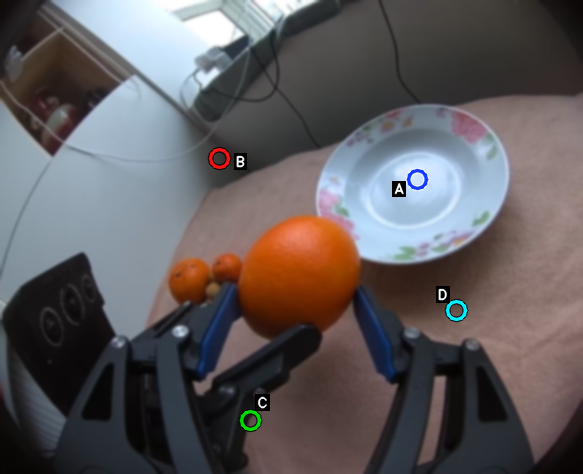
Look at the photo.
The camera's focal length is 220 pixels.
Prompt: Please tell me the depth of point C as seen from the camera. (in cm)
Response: 15.3

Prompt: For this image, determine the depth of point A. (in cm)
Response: 18.3

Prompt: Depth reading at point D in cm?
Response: 11.4

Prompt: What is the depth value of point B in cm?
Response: 58.3

